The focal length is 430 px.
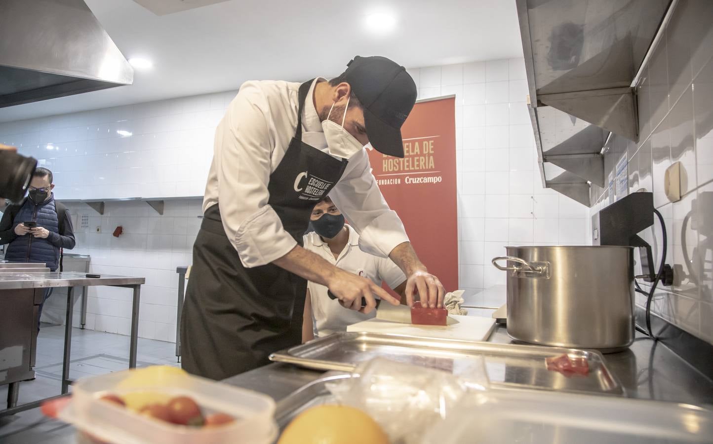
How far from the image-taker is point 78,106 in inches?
217

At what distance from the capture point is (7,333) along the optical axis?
2.55m

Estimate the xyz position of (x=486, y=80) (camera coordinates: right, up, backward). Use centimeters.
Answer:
(117, 128, -388)

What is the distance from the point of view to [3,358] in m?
2.51

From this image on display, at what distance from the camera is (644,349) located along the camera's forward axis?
937mm

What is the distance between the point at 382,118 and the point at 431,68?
10.0 ft

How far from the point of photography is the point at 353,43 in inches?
144

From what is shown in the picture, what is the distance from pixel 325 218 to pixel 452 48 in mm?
2260

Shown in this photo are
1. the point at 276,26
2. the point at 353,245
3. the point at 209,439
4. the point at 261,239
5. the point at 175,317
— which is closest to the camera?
the point at 209,439

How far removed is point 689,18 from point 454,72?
129 inches

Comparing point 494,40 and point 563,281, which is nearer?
point 563,281

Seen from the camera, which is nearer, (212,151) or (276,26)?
(276,26)

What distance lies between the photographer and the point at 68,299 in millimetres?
2920

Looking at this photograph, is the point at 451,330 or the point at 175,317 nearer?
the point at 451,330

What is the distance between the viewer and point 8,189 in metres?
0.78

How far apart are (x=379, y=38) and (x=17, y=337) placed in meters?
3.31

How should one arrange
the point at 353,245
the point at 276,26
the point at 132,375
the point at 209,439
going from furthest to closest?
the point at 276,26 → the point at 353,245 → the point at 132,375 → the point at 209,439

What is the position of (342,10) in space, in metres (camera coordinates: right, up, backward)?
(-0.10, 1.55, -3.14)

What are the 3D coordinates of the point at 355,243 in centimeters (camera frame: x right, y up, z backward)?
(-1, -12, -230)

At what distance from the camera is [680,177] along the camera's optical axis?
95 cm

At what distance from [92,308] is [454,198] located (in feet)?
15.7

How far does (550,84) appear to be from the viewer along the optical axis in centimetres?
134

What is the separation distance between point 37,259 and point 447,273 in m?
3.52
